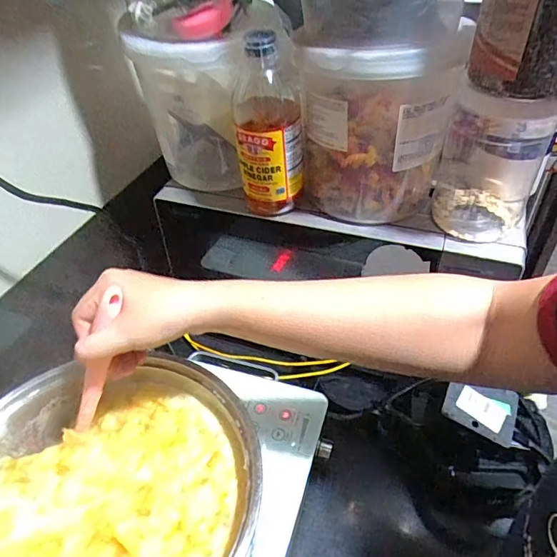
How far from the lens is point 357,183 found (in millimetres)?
484

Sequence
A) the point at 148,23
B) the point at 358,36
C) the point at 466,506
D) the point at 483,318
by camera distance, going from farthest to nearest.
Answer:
the point at 466,506, the point at 148,23, the point at 358,36, the point at 483,318

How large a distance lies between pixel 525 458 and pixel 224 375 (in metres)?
0.366

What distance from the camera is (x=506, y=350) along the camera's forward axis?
332 mm

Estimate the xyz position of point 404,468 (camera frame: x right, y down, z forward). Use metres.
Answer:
(0.153, 0.231, 0.563)

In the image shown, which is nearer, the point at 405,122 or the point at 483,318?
the point at 483,318

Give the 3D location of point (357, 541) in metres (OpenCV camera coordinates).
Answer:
(0.086, 0.288, 0.508)

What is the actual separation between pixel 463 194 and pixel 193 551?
1.465 feet

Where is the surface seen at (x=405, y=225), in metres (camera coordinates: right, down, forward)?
(0.139, -0.058, 0.507)

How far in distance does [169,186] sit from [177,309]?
277 millimetres

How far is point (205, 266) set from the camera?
771 millimetres

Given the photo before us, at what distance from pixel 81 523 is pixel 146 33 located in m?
0.455

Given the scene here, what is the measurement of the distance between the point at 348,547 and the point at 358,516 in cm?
3.7

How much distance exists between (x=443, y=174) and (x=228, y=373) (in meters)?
0.367

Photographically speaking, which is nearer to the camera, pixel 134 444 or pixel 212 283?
pixel 212 283

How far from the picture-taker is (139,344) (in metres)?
0.360

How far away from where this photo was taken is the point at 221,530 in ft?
1.202

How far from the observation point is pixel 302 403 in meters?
0.568

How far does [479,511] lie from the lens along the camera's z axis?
0.510 m

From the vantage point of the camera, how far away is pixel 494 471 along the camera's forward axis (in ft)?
1.739

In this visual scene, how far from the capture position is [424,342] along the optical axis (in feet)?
1.155

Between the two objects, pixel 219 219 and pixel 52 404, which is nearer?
pixel 52 404

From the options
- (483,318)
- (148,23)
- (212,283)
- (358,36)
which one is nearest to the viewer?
(483,318)
